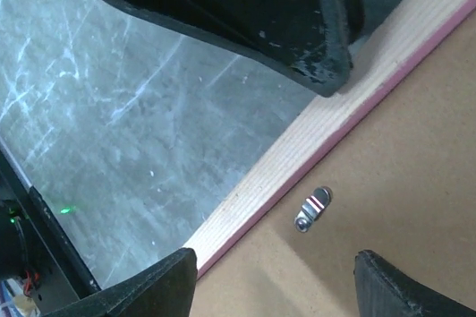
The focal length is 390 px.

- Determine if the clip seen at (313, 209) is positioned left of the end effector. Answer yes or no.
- no
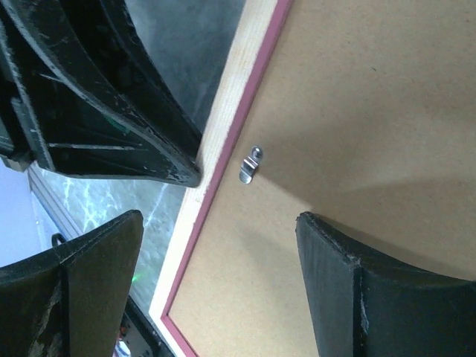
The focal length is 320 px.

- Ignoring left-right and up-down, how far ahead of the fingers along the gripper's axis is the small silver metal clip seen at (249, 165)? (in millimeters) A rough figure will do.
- Around 31 millimetres to go.
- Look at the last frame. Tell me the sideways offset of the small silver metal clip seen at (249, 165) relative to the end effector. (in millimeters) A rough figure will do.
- Probably 15 millimetres right.
